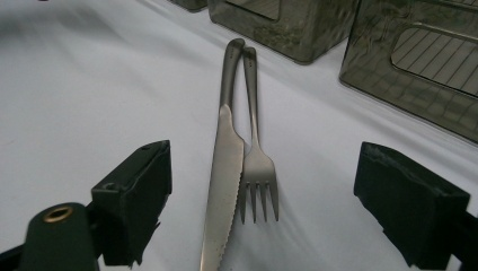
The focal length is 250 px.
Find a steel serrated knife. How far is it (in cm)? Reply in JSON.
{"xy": [228, 157], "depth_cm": 16.1}
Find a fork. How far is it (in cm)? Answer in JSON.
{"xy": [257, 169], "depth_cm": 15.5}
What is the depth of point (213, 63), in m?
0.24
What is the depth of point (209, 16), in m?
0.31
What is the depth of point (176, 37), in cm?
28.3
